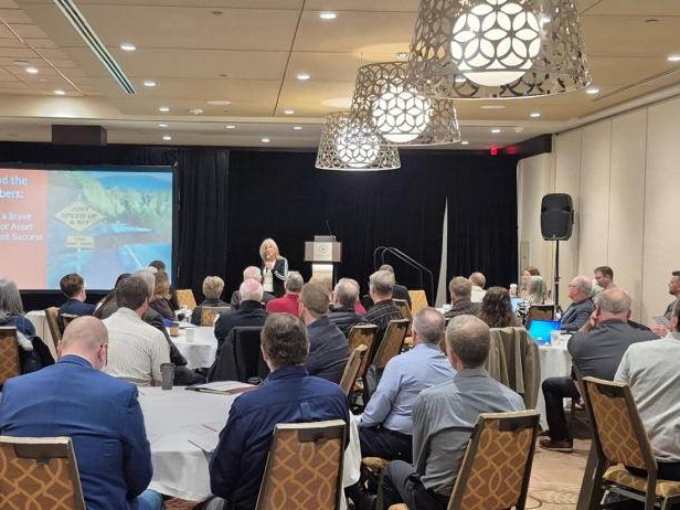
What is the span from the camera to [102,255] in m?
15.0

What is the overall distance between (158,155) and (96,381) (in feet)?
47.5

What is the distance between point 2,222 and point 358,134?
277 inches

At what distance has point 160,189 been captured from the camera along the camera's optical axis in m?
15.2

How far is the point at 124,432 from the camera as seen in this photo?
304 centimetres

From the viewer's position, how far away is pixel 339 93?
11478 millimetres

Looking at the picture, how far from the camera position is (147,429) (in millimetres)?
3882

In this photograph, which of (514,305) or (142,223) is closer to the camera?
(514,305)

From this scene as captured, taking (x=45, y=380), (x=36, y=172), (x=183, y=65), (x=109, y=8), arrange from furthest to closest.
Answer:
(x=36, y=172) > (x=183, y=65) > (x=109, y=8) > (x=45, y=380)

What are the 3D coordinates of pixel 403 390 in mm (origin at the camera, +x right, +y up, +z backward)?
(308, -658, -4614)

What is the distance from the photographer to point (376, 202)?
17886 millimetres

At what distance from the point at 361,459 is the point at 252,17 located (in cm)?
410

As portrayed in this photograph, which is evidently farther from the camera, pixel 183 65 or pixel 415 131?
pixel 183 65

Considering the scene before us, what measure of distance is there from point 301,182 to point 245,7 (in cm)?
1058

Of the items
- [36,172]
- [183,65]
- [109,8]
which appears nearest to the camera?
[109,8]

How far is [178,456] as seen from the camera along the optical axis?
362cm

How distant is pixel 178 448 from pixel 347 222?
1429cm

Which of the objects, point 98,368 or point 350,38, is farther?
point 350,38

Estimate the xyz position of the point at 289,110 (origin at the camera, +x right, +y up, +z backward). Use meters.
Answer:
(-0.71, 2.03, -13.29)

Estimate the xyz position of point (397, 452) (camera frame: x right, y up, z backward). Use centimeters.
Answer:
(29, -97, -468)

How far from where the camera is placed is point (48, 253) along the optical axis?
1460 centimetres

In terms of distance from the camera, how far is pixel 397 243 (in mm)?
17917

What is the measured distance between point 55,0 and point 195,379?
10.3 feet
